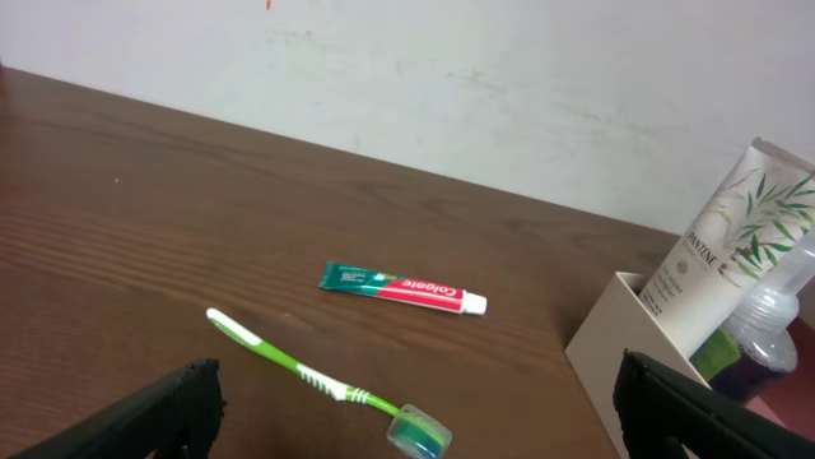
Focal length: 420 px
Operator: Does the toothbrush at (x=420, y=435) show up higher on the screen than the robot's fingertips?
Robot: No.
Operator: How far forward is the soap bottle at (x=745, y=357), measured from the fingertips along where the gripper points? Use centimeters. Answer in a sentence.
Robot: The gripper's remaining advance to be level with the soap bottle at (x=745, y=357) is 12.8 centimeters.
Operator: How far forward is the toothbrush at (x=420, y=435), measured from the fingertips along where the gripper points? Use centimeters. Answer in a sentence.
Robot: The gripper's remaining advance to be level with the toothbrush at (x=420, y=435) is 10.0 centimeters.
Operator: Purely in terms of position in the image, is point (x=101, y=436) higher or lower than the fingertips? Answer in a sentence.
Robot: Point (x=101, y=436) is lower in the image.
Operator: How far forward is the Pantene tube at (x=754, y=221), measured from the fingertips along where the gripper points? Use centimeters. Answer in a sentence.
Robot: The gripper's remaining advance to be level with the Pantene tube at (x=754, y=221) is 14.5 centimeters.
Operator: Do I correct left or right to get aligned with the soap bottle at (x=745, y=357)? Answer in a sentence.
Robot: To reach the soap bottle at (x=745, y=357), the hand has to go right.
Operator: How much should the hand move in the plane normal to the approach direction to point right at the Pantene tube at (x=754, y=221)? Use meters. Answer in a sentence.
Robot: It's 0.200 meters to the right and 0.027 meters down in the gripper's frame.
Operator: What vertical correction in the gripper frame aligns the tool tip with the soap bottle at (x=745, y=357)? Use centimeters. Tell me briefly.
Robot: Shift 11.5 centimeters down.
